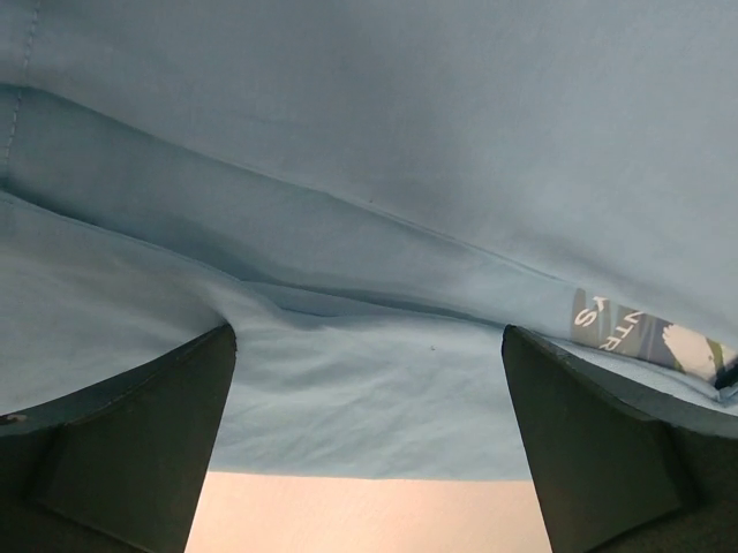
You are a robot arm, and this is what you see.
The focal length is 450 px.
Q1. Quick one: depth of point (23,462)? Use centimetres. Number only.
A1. 6.0

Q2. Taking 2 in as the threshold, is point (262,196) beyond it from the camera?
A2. Yes.

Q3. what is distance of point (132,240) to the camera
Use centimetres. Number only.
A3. 12.6

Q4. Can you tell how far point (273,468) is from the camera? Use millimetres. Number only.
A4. 198

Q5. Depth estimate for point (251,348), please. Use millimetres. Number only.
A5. 158

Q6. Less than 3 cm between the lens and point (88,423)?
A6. No.

